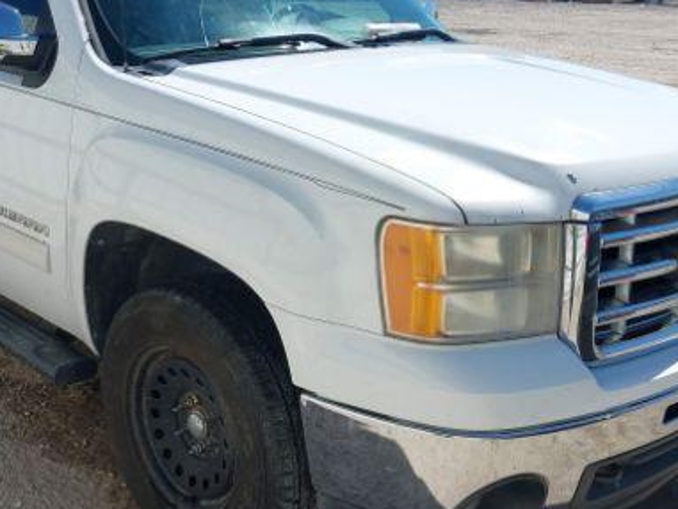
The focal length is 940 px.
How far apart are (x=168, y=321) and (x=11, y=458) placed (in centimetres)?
115

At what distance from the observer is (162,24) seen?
2.99 m

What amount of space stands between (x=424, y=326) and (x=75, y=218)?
4.13 ft

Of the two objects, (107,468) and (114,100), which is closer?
(114,100)

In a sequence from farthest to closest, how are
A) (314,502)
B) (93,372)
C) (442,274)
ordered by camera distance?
(93,372), (314,502), (442,274)

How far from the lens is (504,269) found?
211 centimetres

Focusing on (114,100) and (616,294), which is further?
(114,100)

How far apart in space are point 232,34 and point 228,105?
2.42 ft

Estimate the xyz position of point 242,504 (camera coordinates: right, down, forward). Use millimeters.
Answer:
(-262, 679, 2547)

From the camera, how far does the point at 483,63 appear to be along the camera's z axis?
129 inches

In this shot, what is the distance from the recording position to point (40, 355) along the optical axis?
307 centimetres

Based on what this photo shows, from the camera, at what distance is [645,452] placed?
2.45 metres

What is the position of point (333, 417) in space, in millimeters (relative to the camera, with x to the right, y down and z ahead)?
(-14, 381, 2212)

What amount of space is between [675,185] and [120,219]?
4.82 feet

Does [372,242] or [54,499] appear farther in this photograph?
[54,499]

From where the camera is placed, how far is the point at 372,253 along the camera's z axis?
210 cm

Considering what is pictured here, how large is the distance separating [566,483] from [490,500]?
0.18 metres

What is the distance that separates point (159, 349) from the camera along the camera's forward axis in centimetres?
270

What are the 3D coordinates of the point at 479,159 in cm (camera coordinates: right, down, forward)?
(32, -22, 222)

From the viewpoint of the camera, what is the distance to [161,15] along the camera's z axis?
301 cm

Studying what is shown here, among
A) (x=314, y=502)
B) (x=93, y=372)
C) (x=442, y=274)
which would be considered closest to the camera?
(x=442, y=274)

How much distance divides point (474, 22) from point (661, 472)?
27017 mm

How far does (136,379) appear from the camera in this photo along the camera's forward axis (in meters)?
2.82
